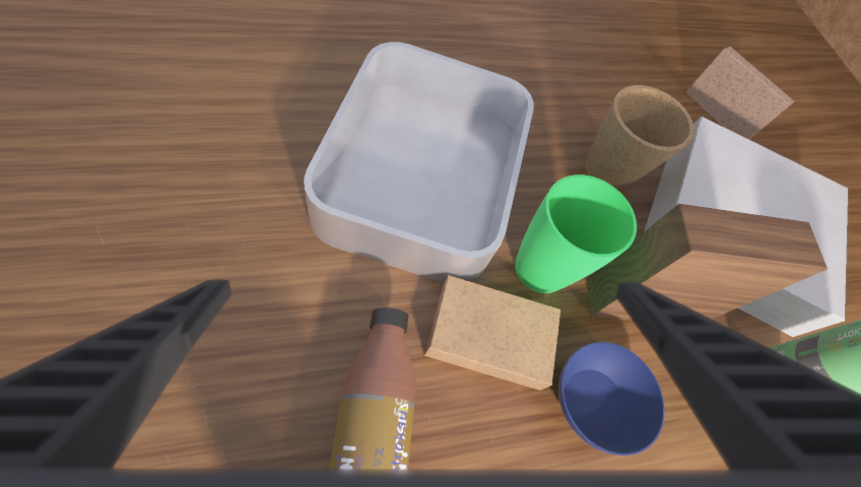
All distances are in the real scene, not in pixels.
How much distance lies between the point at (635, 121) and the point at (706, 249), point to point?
Approx. 0.229 metres.

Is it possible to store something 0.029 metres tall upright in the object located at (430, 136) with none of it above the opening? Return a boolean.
True

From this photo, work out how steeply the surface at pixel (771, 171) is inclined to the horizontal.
Approx. 0 degrees.

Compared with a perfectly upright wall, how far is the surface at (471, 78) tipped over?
Approx. 0 degrees.

